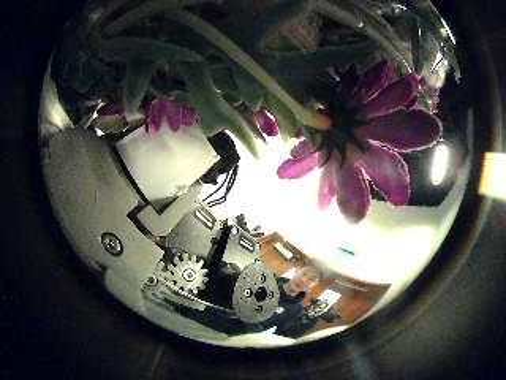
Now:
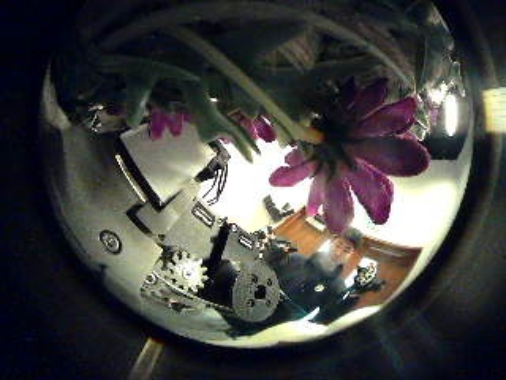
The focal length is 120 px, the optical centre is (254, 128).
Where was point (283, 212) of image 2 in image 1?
[255, 233]
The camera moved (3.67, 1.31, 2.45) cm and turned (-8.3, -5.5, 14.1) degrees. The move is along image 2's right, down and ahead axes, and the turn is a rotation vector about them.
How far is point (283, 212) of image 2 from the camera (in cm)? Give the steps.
Match in image 1: (255, 233)
Lens distortion: too large to triangulate
Estimated depth: about 110.2 cm
